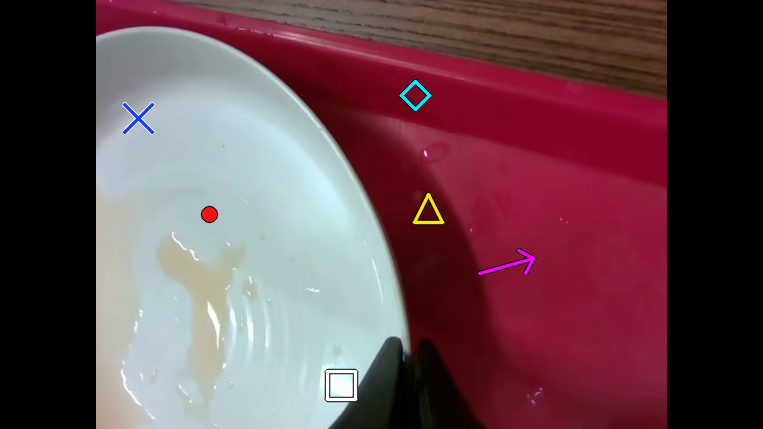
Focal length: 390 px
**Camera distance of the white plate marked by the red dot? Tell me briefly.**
13.6 centimeters.

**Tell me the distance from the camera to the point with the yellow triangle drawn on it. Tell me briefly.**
Roughly 10.8 centimeters.

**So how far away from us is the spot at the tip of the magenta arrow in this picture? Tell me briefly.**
9.7 centimeters from the camera.

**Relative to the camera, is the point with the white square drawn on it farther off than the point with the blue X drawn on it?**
No

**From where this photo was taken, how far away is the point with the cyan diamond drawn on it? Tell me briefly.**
Approximately 10.0 centimeters.

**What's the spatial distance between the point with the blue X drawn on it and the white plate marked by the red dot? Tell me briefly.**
Around 4.6 centimeters.

